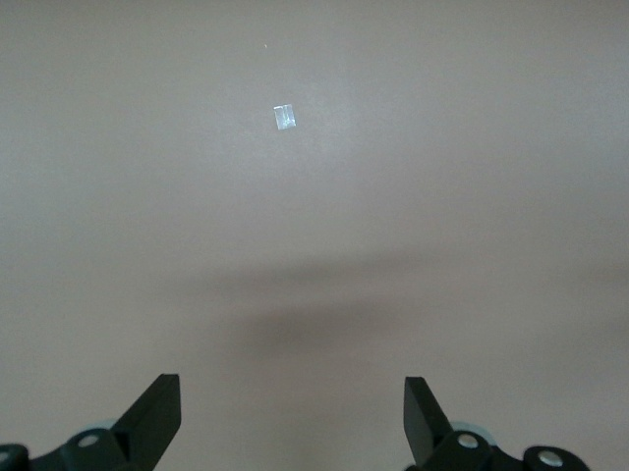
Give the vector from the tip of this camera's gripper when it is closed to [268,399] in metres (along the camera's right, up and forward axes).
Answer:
(-0.062, -0.176, 0.399)

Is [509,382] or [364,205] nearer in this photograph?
[364,205]

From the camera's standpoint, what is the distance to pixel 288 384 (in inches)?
22.04

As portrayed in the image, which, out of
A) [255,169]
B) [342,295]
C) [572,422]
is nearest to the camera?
[255,169]

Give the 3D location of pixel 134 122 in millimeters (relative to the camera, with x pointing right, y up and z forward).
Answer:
(-239, 153, 493)

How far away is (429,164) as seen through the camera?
1.678ft

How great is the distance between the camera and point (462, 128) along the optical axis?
0.504 metres

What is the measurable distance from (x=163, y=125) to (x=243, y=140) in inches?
4.12

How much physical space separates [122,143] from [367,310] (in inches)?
15.82

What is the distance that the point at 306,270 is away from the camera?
0.534m

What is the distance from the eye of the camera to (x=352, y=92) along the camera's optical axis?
49.3 cm

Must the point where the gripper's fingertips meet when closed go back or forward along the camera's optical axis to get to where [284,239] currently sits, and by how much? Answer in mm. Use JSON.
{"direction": "forward", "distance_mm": 362}

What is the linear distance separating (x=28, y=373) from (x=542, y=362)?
758mm

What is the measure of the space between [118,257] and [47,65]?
0.259m

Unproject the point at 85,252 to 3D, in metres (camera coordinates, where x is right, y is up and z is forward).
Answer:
(-0.320, -0.018, 0.522)

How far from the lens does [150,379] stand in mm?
550

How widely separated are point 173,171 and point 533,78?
0.489 metres

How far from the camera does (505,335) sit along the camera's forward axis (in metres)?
0.557

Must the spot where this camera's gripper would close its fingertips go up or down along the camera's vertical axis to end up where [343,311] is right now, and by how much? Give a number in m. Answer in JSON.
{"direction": "down", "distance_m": 0.040}

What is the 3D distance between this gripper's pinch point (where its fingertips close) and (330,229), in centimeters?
36.9

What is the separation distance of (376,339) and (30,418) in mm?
526

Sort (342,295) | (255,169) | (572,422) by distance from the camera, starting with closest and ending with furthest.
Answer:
(255,169)
(342,295)
(572,422)

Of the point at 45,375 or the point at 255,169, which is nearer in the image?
the point at 255,169

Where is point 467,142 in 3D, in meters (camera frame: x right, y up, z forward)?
(0.200, 0.130, 0.507)

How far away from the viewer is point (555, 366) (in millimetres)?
568

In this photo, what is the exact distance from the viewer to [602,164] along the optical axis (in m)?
0.516

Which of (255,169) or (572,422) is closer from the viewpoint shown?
(255,169)
